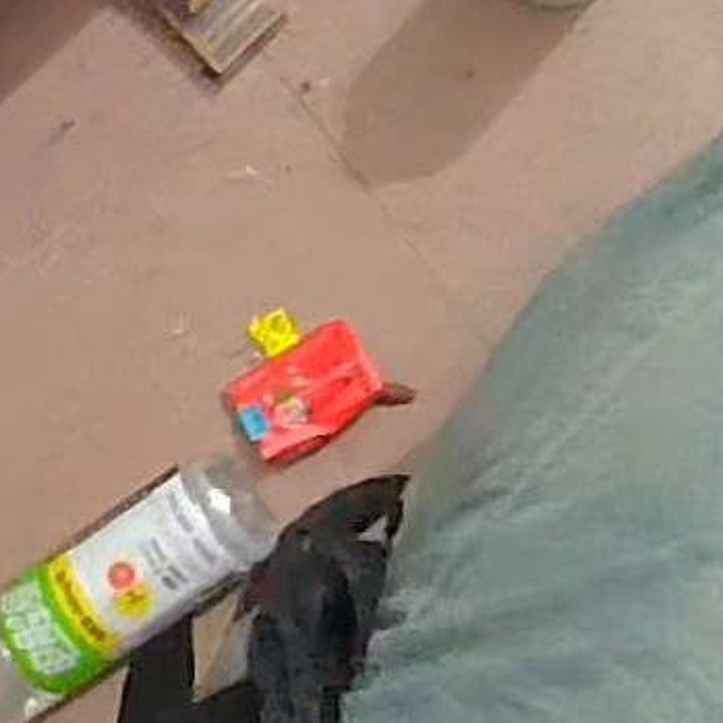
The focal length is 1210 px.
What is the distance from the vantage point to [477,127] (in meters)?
0.736

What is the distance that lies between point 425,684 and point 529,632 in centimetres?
4.0

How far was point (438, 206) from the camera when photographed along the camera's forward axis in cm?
74.1

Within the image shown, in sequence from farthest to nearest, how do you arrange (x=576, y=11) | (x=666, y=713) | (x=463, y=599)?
(x=576, y=11) > (x=463, y=599) > (x=666, y=713)

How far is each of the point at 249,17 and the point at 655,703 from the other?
495mm

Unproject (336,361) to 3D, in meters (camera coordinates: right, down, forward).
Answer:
(-0.016, 0.000, 0.721)

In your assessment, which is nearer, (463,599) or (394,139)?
(463,599)

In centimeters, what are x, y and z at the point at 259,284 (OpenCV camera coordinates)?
(-6.4, -4.8, 75.7)

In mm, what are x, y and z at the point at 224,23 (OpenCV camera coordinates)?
(-84, -206, 730)

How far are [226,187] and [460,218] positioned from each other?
14.6 centimetres

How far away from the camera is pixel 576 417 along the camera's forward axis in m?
0.416

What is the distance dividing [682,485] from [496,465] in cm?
6.9

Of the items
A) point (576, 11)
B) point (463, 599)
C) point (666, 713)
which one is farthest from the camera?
point (576, 11)

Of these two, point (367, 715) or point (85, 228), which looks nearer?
point (367, 715)

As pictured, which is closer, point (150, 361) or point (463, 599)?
point (463, 599)

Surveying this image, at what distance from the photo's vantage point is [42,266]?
76.9 cm

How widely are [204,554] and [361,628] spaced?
0.891ft

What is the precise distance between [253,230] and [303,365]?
9.5 centimetres

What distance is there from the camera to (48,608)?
699mm

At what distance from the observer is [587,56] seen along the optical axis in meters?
0.724

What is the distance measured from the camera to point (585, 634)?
15.30 inches

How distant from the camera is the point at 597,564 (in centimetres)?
39.2

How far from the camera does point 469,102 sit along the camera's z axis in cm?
73.6
